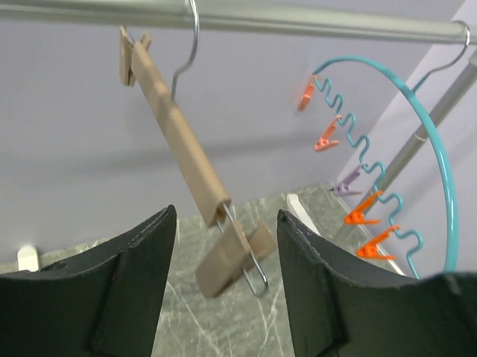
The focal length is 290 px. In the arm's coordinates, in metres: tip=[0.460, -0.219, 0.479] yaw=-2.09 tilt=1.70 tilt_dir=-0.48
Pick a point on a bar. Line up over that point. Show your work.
Bar: at (279, 18)
Going straight down, the gripper lands at: (216, 241)
Error right in the image ≈ 0.017 m
Error up in the image ≈ 0.131 m
Image right, in the arm's axes = (cos(yaw), sin(yaw)) = (cos(-2.09), sin(-2.09)) = (-0.496, -0.868)
Image up, in the arm's axes = (-sin(yaw), cos(yaw)) = (0.868, -0.496)
Move = error right × image right + error up × image up = 0.017 × (-0.496, -0.868) + 0.131 × (0.868, -0.496) = (0.105, -0.080) m
Goal = tip + move = (0.460, -0.219) + (0.105, -0.080) = (0.565, -0.299) m
Distance to move = √(0.105² + (-0.080)²) = 0.132 m
Already lined up (within 0.02 m)? 0.132 ≥ 0.02, so no
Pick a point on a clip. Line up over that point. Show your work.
Clip: at (368, 252)
Going straight down, the gripper lands at: (216, 241)
Error right in the image ≈ 0.231 m
Error up in the image ≈ 0.124 m (measured in the arm's xy plane; from this camera angle, the point appears below the landing spot)
Image right, in the arm's axes = (cos(yaw), sin(yaw)) = (cos(-2.09), sin(-2.09)) = (-0.496, -0.868)
Image up, in the arm's axes = (-sin(yaw), cos(yaw)) = (0.868, -0.496)
Move = error right × image right + error up × image up = 0.231 × (-0.496, -0.868) + 0.124 × (0.868, -0.496) = (-0.007, -0.262) m
Goal = tip + move = (0.460, -0.219) + (-0.007, -0.262) = (0.453, -0.481) m
Distance to move = √((-0.007)² + (-0.262)²) = 0.262 m
Already lined up (within 0.02 m)? 0.262 ≥ 0.02, so no
